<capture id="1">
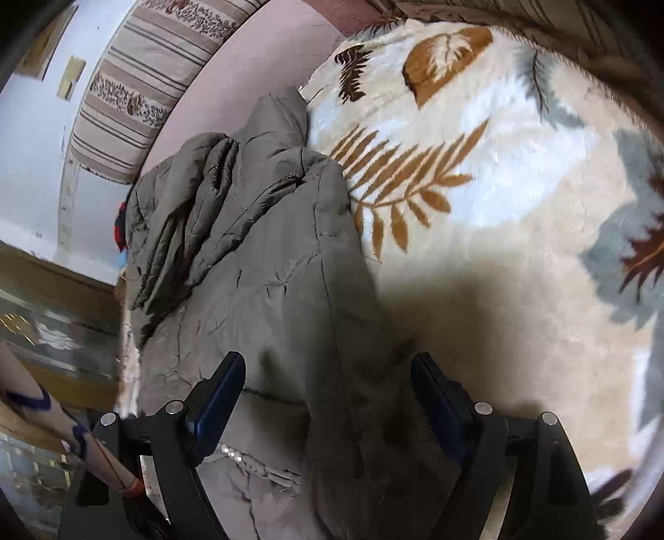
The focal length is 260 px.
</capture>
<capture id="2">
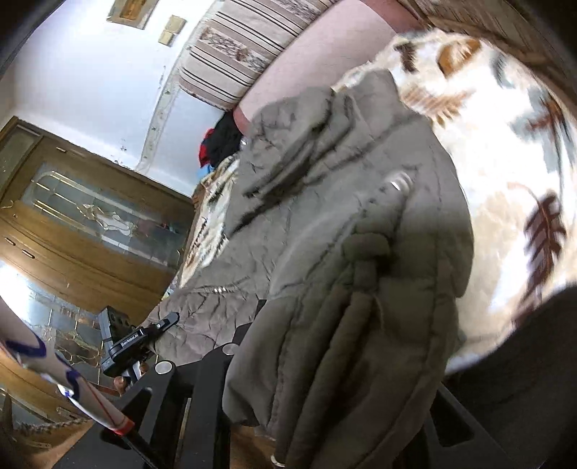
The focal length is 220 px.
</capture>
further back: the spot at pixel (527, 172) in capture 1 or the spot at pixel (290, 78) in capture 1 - the spot at pixel (290, 78) in capture 1
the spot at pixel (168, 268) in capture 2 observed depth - 134.1 cm
